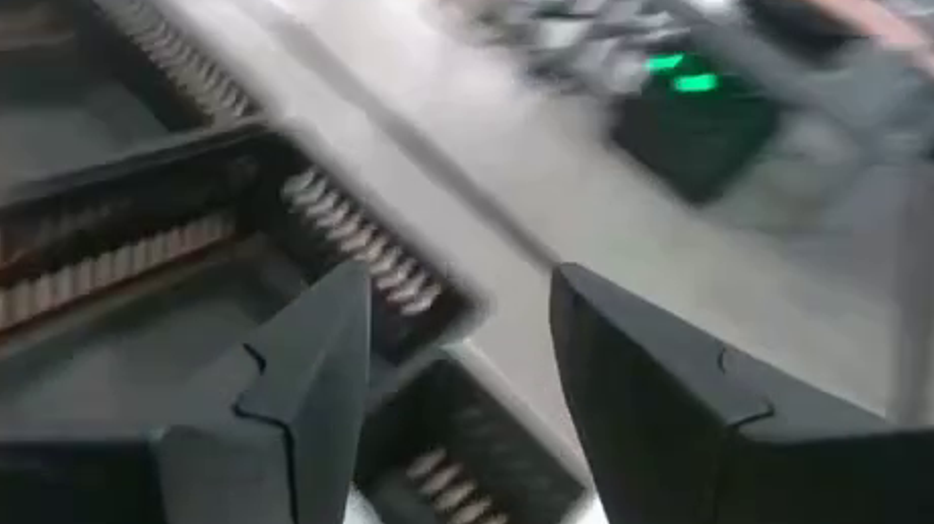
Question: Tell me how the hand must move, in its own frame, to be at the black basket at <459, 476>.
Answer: 0.9 centimetres right, 11.1 centimetres down and 7.0 centimetres forward

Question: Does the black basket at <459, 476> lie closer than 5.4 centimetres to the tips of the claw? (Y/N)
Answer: N

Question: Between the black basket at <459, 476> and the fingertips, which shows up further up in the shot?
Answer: the fingertips

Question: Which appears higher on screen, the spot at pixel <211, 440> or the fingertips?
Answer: the fingertips

